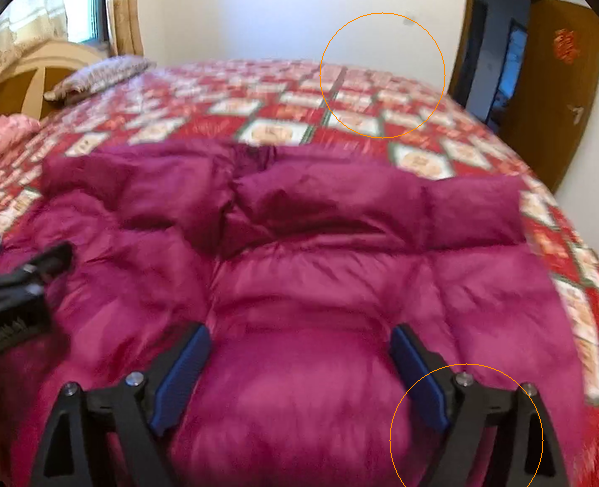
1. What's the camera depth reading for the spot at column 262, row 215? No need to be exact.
approx. 135 millimetres
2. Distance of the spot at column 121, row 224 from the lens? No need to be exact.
approx. 131 millimetres
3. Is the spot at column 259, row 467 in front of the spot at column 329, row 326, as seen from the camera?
yes
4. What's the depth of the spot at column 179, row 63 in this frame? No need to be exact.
approx. 1659 millimetres
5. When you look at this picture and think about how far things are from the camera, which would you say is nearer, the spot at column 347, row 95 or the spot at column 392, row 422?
the spot at column 392, row 422
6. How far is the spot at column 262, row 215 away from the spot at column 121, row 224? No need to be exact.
approx. 90 millimetres
